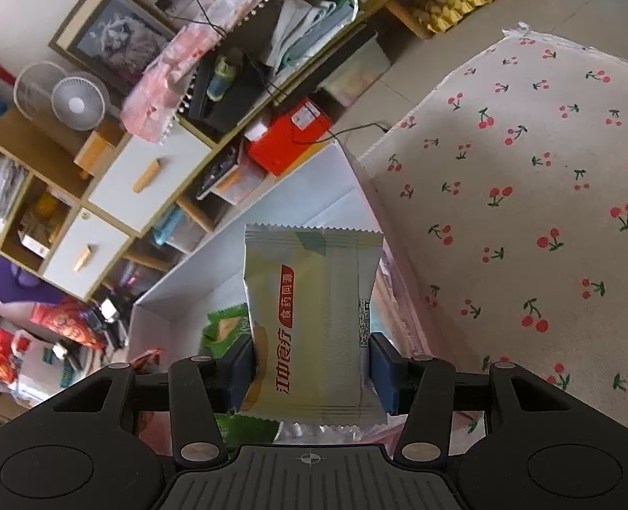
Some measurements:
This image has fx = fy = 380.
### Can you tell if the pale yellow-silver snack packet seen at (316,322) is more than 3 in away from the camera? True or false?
True.

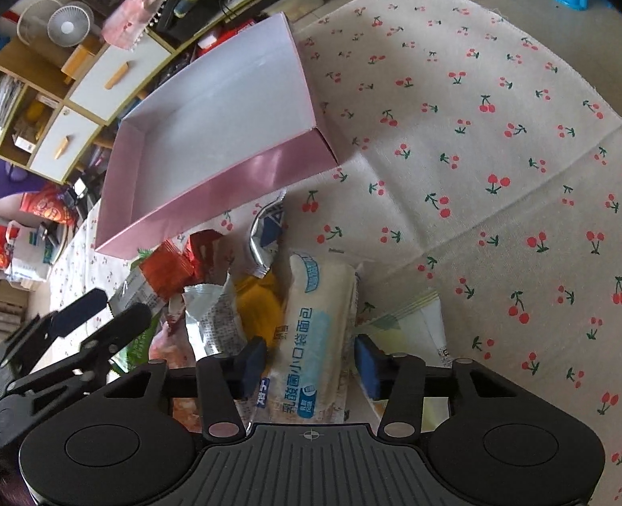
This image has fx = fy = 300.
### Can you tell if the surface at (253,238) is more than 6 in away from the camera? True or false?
True.

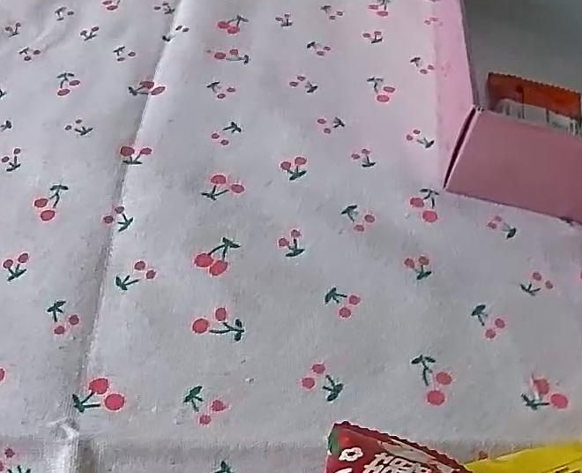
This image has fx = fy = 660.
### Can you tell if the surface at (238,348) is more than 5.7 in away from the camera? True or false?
True.

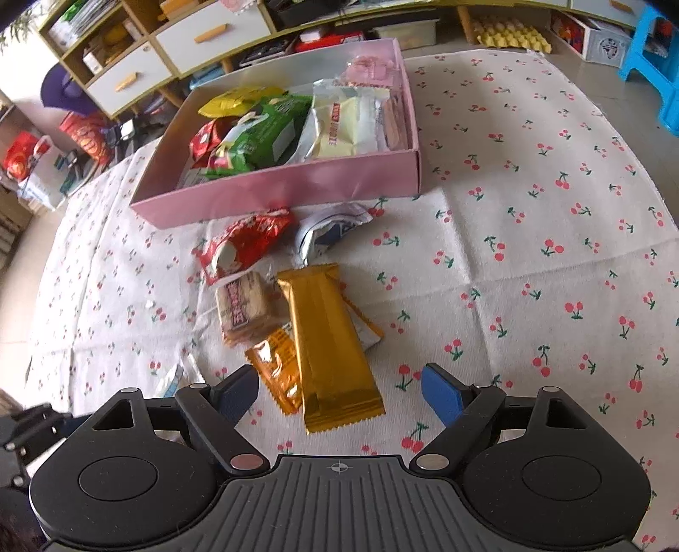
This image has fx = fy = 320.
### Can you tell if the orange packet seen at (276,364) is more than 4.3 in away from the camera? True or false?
True.

